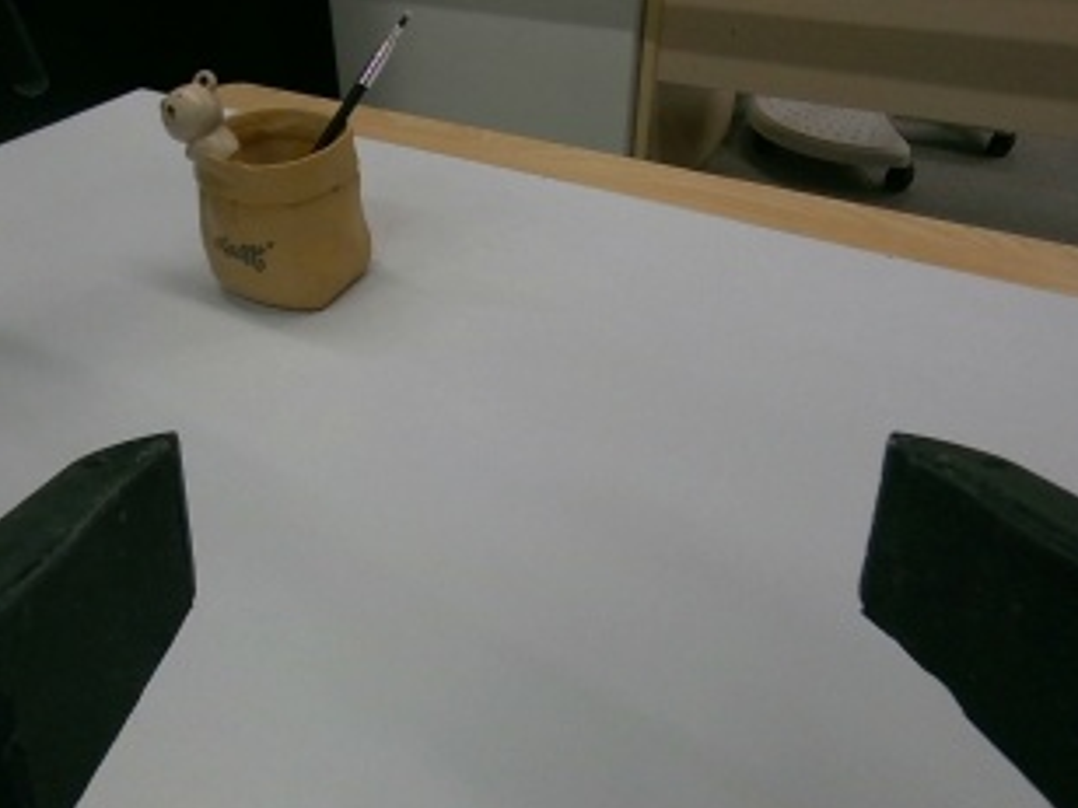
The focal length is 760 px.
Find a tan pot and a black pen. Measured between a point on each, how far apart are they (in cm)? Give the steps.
Tan pot: pixel (285, 232), depth ~ 34.9 cm
Black pen: pixel (383, 54), depth ~ 34.7 cm
Difference in the image plane ~ 9.3 cm
Depth difference = 34.9 - 34.7 = 0.2 cm
Distance = sqrt(difference in the image plane**2 + depth difference**2) = sqrt(9.3**2 + 0.2**2) = 9.3 cm
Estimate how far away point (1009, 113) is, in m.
1.184
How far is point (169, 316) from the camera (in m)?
0.385
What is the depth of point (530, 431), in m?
0.304
